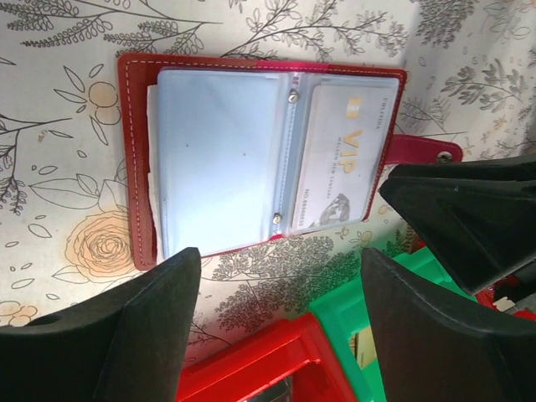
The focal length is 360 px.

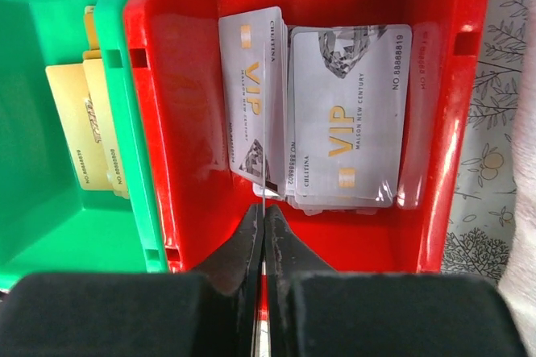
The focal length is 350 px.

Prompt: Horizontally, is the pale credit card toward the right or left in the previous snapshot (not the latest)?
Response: right

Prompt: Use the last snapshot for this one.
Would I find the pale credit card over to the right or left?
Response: right

